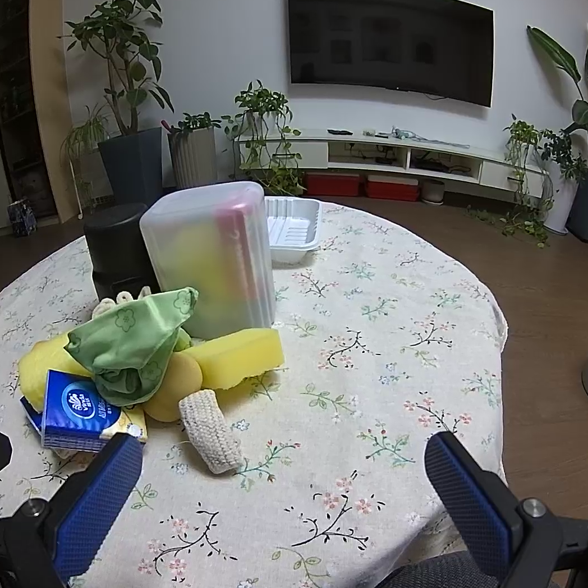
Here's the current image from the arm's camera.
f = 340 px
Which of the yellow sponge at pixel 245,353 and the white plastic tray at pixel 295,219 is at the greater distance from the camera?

Between the yellow sponge at pixel 245,353 and the white plastic tray at pixel 295,219, the greater distance from the camera belongs to the white plastic tray.

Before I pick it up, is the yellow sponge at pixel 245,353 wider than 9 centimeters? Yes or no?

no

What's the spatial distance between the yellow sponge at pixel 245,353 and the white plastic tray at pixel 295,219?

The distance from the yellow sponge at pixel 245,353 to the white plastic tray at pixel 295,219 is 37.2 centimeters.

